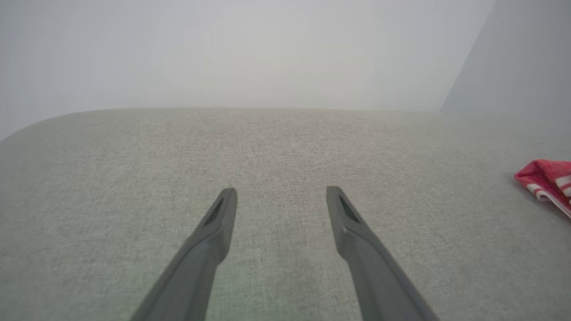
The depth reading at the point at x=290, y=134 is 272 millimetres.
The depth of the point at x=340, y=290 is 129 millimetres.
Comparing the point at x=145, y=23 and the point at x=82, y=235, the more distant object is the point at x=145, y=23.
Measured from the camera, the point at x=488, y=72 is 562 millimetres away.
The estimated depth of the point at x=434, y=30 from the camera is 527 millimetres.
